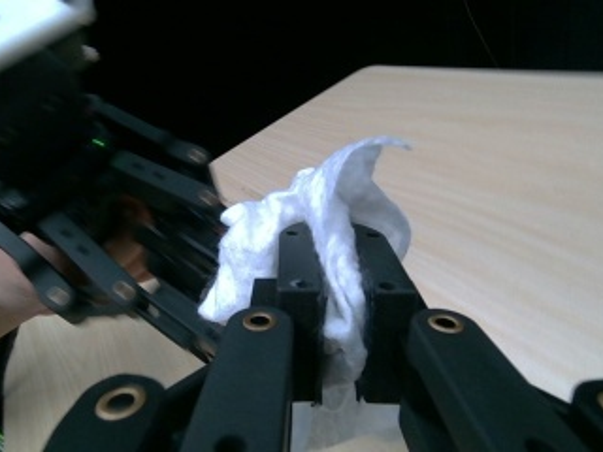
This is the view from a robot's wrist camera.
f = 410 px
Operator: quick q: the white wipe @ 332,206 under 5 centimeters from the cam? Yes or no?
Robot: No
Operator: Can you tell how far the spot at 289,330 is from the camera (centimeters)?
Robot: 6.5
Operator: From this vantage point, how far off is the spot at 521,221 (centimeters)?
Robot: 29.6
Operator: Between the spot at 342,358 and the spot at 522,292, how much farther out is the latter (centimeters)?
Robot: 16.9
Operator: Has the spot at 76,64 got more than 6.3 centimeters of space between it and the camera? Yes or no?
Robot: Yes
Operator: Is distance camera to the spot at 332,364 smaller than 4.2 centimeters? Yes or no?
Robot: No
Operator: Give me the direct distance from the spot at 342,358 to the white wipe @ 332,206. Give it in centimeters.
Robot: 3.5
Operator: How far from the camera would you say the spot at 407,260 is (centimeters)?
Robot: 30.1
